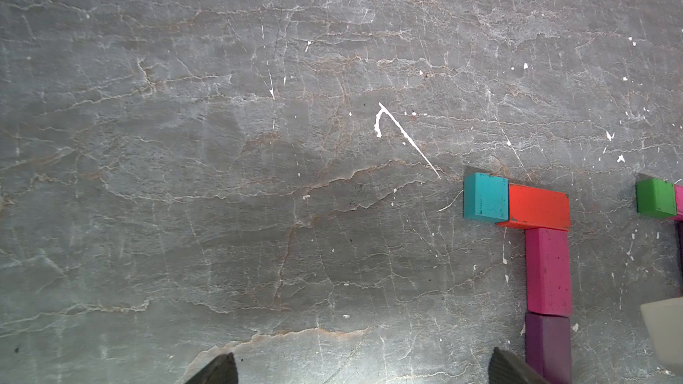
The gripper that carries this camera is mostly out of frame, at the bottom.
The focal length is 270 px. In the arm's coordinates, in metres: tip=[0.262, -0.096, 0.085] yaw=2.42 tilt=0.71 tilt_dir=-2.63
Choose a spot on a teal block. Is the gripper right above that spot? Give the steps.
Teal block: at (486, 189)
Where the gripper would land: (329, 331)
Error right in the picture ≈ 0.111 m
Error up in the picture ≈ 0.091 m
Picture right, in the arm's axes = (cos(yaw), sin(yaw)) = (cos(2.42), sin(2.42)) = (-0.751, 0.661)
Picture up, in the arm's axes = (-sin(yaw), cos(yaw)) = (-0.661, -0.751)
Move = error right × picture right + error up × picture up = 0.111 × (-0.751, 0.661) + 0.091 × (-0.661, -0.751) = (-0.144, 0.005) m
New position = tip + move = (0.262, -0.096) + (-0.144, 0.005) = (0.118, -0.091) m
Length of the move = √((-0.144)² + 0.005²) = 0.144 m
Lined up (within 0.02 m)? 0.144 ≥ 0.02, so no
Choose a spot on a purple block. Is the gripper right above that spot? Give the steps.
Purple block: at (547, 329)
Where the gripper would land: (329, 331)
Error right in the picture ≈ 0.159 m
Error up in the picture ≈ -0.004 m
Picture right, in the arm's axes = (cos(yaw), sin(yaw)) = (cos(2.42), sin(2.42)) = (-0.751, 0.661)
Picture up, in the arm's axes = (-sin(yaw), cos(yaw)) = (-0.661, -0.751)
Move = error right × picture right + error up × picture up = 0.159 × (-0.751, 0.661) + (-0.004) × (-0.661, -0.751) = (-0.117, 0.108) m
New position = tip + move = (0.262, -0.096) + (-0.117, 0.108) = (0.145, 0.012) m
Length of the move = √((-0.117)² + 0.108²) = 0.159 m
Lined up (within 0.02 m)? 0.159 ≥ 0.02, so no
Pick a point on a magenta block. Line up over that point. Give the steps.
Magenta block: at (547, 248)
Where the gripper would land: (329, 331)
Error right in the picture ≈ 0.165 m
Error up in the picture ≈ 0.052 m
Picture right, in the arm's axes = (cos(yaw), sin(yaw)) = (cos(2.42), sin(2.42)) = (-0.751, 0.661)
Picture up, in the arm's axes = (-sin(yaw), cos(yaw)) = (-0.661, -0.751)
Move = error right × picture right + error up × picture up = 0.165 × (-0.751, 0.661) + 0.052 × (-0.661, -0.751) = (-0.158, 0.070) m
New position = tip + move = (0.262, -0.096) + (-0.158, 0.070) = (0.104, -0.026) m
Length of the move = √((-0.158)² + 0.070²) = 0.173 m
Lined up before the move (within 0.02 m)? 0.173 ≥ 0.02, so no
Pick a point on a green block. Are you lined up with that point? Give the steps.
Green block: at (654, 191)
Where the gripper would land: (329, 331)
Error right in the picture ≈ 0.304 m
Error up in the picture ≈ 0.106 m
Picture right, in the arm's axes = (cos(yaw), sin(yaw)) = (cos(2.42), sin(2.42)) = (-0.751, 0.661)
Picture up, in the arm's axes = (-sin(yaw), cos(yaw)) = (-0.661, -0.751)
Move = error right × picture right + error up × picture up = 0.304 × (-0.751, 0.661) + 0.106 × (-0.661, -0.751) = (-0.298, 0.121) m
New position = tip + move = (0.262, -0.096) + (-0.298, 0.121) = (-0.036, 0.025) m
Length of the move = √((-0.298)² + 0.121²) = 0.322 m
Lined up (within 0.02 m)? 0.322 ≥ 0.02, so no
